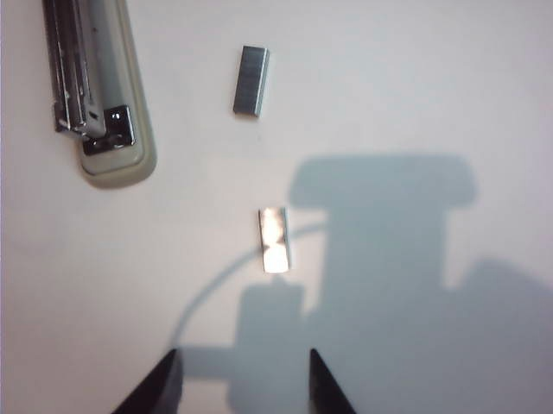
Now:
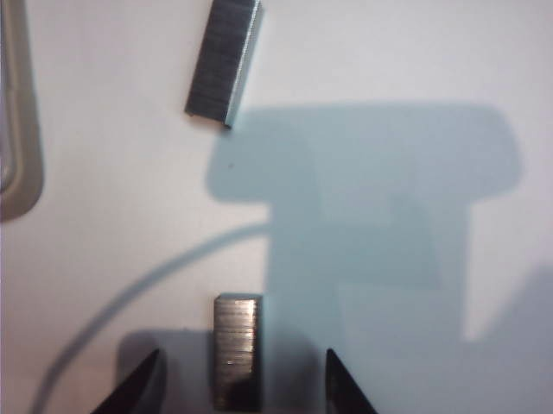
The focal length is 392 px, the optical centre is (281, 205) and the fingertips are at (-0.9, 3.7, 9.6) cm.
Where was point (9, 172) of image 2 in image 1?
[141, 153]
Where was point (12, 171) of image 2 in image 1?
[143, 152]
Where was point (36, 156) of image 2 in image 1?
[153, 144]
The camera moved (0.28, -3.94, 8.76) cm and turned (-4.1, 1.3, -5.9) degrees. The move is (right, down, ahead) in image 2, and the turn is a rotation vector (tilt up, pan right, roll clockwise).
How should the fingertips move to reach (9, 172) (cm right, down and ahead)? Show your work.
Same point in image 1: (141, 153)
Lens distortion: small
Without the rotation = (141, 153) rotated by (4.1, -1.3, 5.9) degrees = (137, 109)
Shift in x = 137 - 9 = 128 px
Pixels from centre = 137 - 281 = -144 px
Depth = (focal length * move right - pixels from centre * move ahead) / shift = (392 * 0.28 - (-144) * 8.76) / 128 = (109.76 - (-1261.44)) / 128 = 1371.2 / 128 = 10.7 cm
Right of the camera = (x - centre x) * depth / focal length = (9 - 281) * 10.7 / 392 = -7.4 cm
Down from the camera = (y - centre y) * depth / focal length = (172 - 205) * 10.7 / 392 = -0.9 cm
From the fingertips = (right, down, depth) - fingertips = (-7.4, -0.9, 10.7) - (-0.9, 3.7, 9.6) = (-6.5, -4.6, 1.1) cm
Between the fingers? no
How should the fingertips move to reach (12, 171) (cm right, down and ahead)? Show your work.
Same point in image 1: (143, 152)
Lens distortion: small
Without the rotation = (143, 152) rotated by (4.1, -1.3, 5.9) degrees = (139, 108)
Shift in x = 139 - 12 = 127 px
Pixels from centre = 139 - 281 = -142 px
Depth = (focal length * move right - pixels from centre * move ahead) / shift = (392 * 0.28 - (-142) * 8.76) / 127 = (109.76 - (-1243.92)) / 127 = 1353.68 / 127 = 10.7 cm
Right of the camera = (x - centre x) * depth / focal length = (12 - 281) * 10.7 / 392 = -7.3 cm
Down from the camera = (y - centre y) * depth / focal length = (171 - 205) * 10.7 / 392 = -0.9 cm
From the fingertips = (right, down, depth) - fingertips = (-7.3, -0.9, 10.7) - (-0.9, 3.7, 9.6) = (-6.4, -4.6, 1.1) cm
Between the fingers? no
